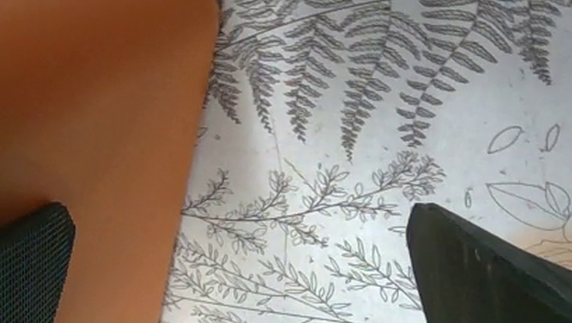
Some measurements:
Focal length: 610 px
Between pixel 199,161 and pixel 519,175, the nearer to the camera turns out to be pixel 519,175.
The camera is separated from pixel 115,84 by 0.150 m.
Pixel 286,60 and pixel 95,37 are 0.078 m apart.
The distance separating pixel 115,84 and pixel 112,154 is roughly 0.022 m.
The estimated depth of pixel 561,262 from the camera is 0.203 m.
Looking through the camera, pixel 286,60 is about 0.207 m away.
